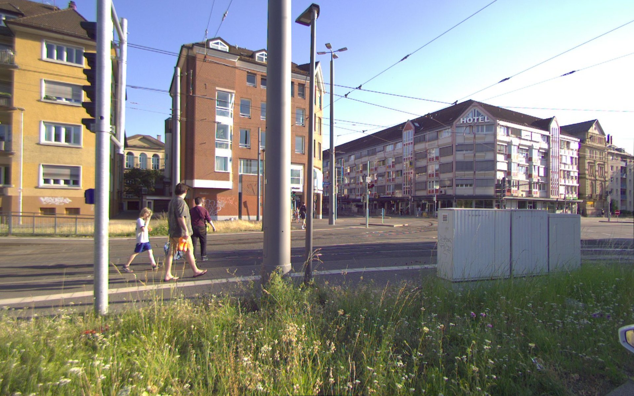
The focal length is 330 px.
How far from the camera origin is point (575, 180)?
74513 mm

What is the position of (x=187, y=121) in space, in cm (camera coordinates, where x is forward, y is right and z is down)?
(3307, -1341, -767)

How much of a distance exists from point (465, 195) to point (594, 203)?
139 ft

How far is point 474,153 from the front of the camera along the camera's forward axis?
56962 millimetres

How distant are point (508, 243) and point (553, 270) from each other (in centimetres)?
84

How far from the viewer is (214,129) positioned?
37.9 meters

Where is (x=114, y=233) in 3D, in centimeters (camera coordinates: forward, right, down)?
(1501, -946, 146)

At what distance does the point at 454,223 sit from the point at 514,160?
211 ft

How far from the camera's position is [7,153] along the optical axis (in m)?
25.2

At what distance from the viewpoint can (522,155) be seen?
202 feet

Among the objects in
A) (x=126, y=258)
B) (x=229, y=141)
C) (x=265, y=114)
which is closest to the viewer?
(x=265, y=114)

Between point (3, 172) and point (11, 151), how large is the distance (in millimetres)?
3474

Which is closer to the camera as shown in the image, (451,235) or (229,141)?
(451,235)

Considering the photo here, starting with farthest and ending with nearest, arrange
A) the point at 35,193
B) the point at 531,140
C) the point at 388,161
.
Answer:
the point at 388,161 → the point at 531,140 → the point at 35,193

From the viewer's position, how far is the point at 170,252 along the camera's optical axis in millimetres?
6280

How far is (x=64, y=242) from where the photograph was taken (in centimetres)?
1123

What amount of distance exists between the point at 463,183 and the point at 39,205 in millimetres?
63436

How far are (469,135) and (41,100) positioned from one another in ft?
191

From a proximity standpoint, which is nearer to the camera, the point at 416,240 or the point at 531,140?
the point at 416,240

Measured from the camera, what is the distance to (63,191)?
26830 mm

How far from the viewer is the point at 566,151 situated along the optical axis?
6930 centimetres

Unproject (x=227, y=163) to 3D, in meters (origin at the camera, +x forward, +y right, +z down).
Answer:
(34.17, -9.67, -3.69)

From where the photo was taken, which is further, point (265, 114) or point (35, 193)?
point (35, 193)
